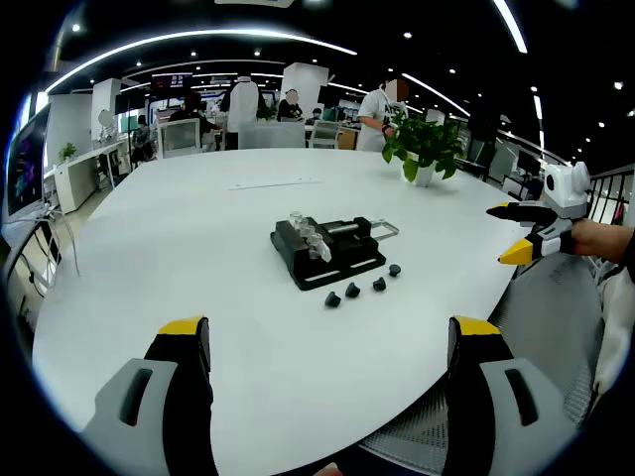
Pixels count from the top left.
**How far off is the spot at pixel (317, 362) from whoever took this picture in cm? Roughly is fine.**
17 cm

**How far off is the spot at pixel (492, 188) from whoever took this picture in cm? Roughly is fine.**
131 cm

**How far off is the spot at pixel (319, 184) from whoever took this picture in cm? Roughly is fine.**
62 cm

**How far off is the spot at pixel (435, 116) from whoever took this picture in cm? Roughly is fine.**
483 cm

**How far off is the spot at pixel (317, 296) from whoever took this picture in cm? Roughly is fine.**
25 cm

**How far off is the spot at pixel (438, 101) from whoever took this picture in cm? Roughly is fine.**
448 cm

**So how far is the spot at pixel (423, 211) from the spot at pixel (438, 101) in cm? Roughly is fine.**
608 cm

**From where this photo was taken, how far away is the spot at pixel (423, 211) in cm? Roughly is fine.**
55 cm

